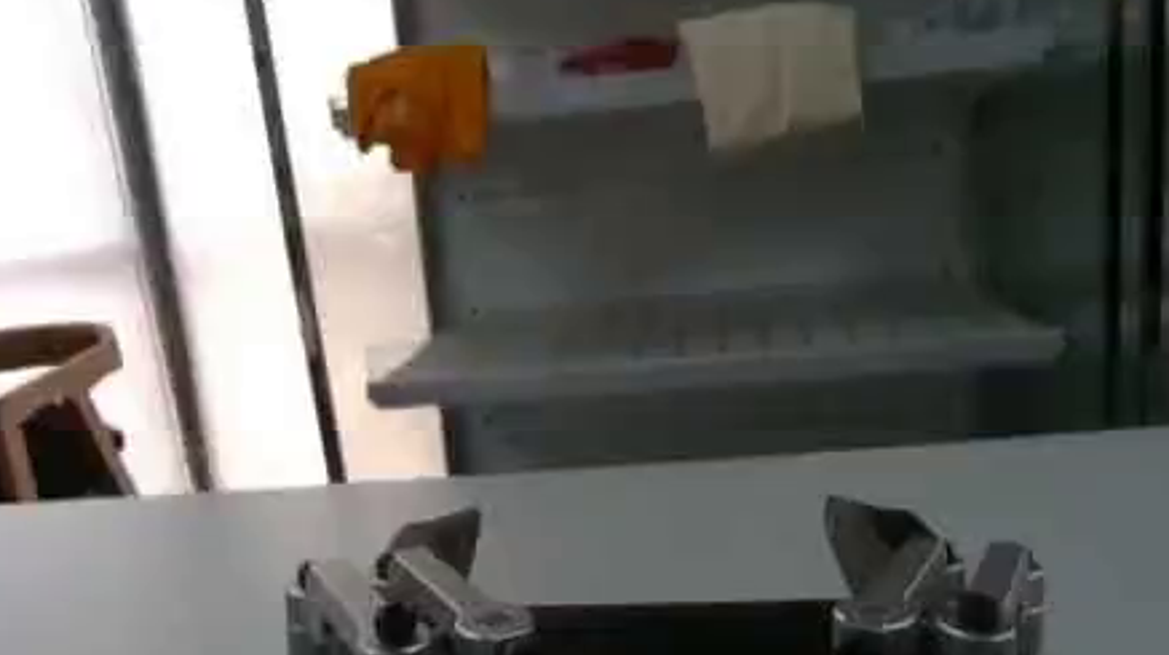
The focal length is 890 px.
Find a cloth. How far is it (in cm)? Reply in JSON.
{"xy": [771, 54], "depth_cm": 106.8}
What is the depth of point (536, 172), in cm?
149.4
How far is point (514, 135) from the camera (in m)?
1.480
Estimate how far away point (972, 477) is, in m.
0.546
